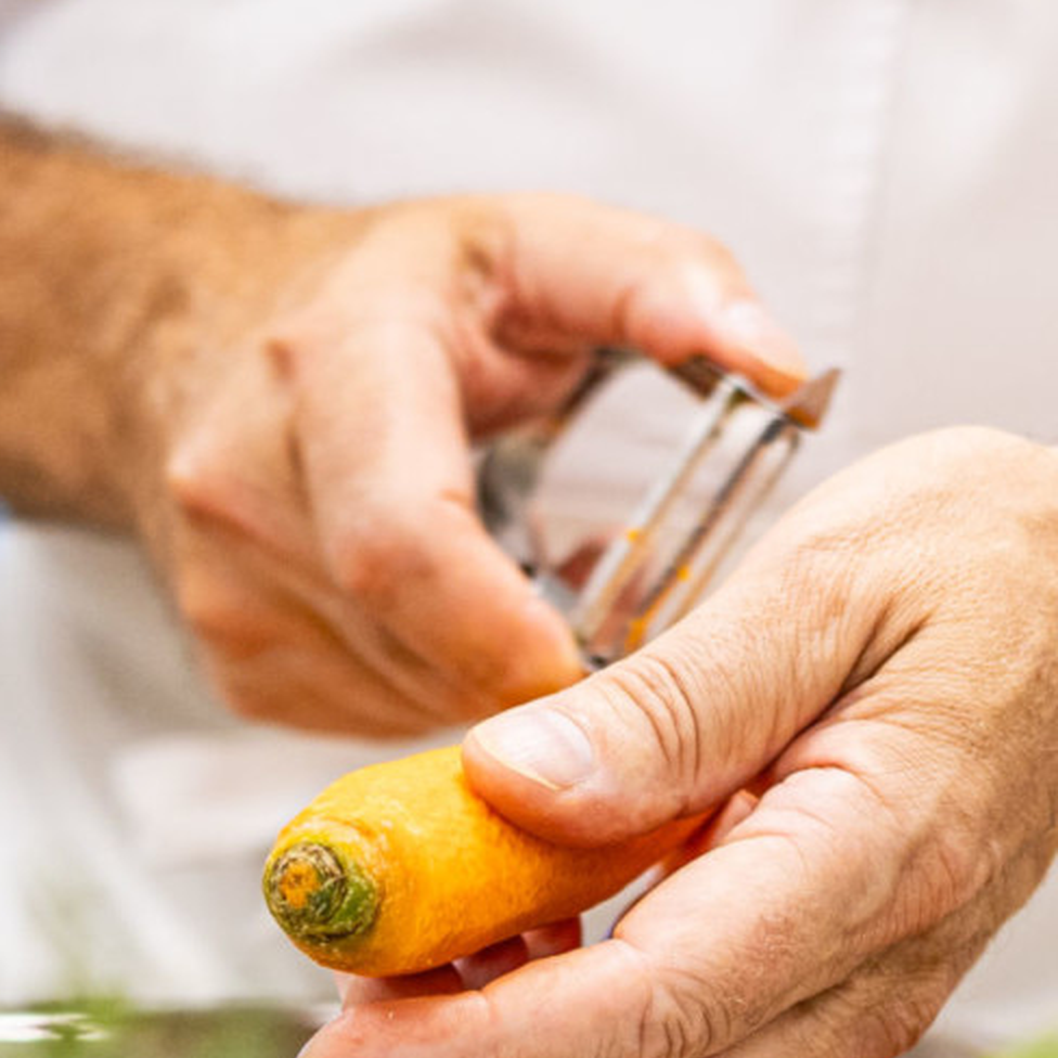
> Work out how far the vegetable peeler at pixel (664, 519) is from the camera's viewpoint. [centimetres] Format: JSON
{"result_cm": 57.2}
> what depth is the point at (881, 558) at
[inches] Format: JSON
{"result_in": 20.8}
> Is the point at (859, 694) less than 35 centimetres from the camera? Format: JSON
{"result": false}
